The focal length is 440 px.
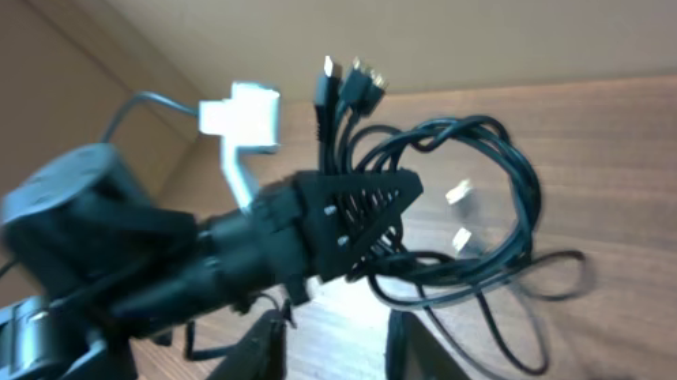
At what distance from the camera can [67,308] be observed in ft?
0.796

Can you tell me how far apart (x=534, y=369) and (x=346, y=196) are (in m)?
0.291

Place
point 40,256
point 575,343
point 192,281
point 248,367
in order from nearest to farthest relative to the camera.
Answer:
1. point 248,367
2. point 40,256
3. point 192,281
4. point 575,343

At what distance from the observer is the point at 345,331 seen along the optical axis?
0.558 meters

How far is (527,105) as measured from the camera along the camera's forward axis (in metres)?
0.599

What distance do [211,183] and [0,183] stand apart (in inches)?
14.38

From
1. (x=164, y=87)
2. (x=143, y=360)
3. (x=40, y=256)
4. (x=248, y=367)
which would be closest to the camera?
(x=248, y=367)

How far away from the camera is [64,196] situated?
0.217m

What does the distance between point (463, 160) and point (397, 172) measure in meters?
0.352

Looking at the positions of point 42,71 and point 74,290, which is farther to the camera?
point 42,71

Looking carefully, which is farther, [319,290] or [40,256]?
[319,290]

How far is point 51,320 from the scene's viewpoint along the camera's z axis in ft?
0.824

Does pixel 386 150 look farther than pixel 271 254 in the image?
Yes

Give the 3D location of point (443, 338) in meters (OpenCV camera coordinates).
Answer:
(0.115, 0.162, 0.489)

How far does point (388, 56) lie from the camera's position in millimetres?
691

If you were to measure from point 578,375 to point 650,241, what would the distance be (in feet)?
0.491

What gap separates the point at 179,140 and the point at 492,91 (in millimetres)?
708

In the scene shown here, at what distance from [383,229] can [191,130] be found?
2.853 feet

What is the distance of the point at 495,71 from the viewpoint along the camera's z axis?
24.76 inches

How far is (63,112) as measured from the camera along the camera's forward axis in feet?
2.773

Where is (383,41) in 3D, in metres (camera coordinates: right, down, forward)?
(0.069, -0.229, 0.669)

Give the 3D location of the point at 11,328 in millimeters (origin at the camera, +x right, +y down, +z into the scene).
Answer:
(-187, 79, 256)

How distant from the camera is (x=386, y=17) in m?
0.623
